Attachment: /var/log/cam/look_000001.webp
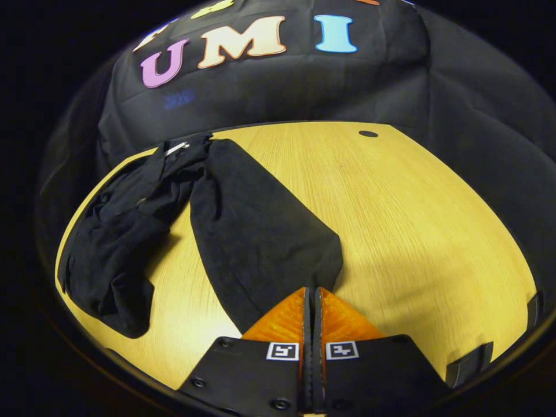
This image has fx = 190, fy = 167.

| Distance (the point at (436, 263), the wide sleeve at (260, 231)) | 18 centimeters |
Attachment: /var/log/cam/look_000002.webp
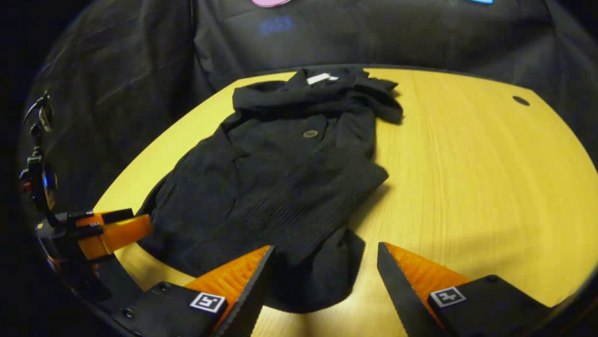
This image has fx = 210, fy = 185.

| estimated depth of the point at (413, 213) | 18 centimeters |
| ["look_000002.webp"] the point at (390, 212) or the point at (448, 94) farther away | the point at (448, 94) |
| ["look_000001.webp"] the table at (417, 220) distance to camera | 18 centimeters |
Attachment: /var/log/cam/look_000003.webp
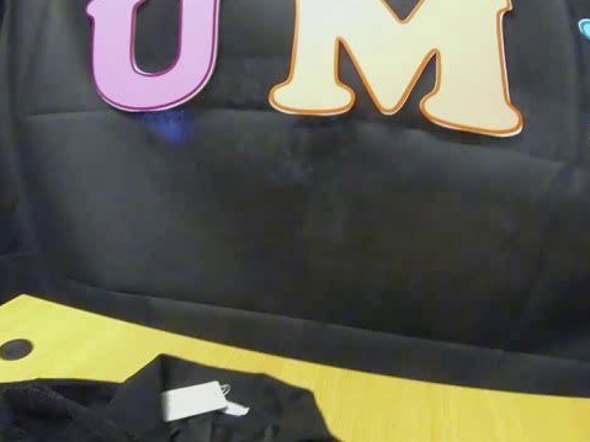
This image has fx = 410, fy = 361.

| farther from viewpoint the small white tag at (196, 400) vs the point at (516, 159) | the point at (516, 159) |
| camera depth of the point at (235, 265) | 64 centimeters |
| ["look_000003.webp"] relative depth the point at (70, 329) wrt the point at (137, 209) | -19 centimeters |
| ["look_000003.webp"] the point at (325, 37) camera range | 57 centimeters |
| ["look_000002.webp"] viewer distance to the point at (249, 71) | 91 centimeters |
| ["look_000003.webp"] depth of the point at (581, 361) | 55 centimeters |
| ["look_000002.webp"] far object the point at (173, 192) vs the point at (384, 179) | the point at (173, 192) |
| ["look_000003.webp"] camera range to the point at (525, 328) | 57 centimeters |
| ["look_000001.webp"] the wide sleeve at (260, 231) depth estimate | 20 centimeters |
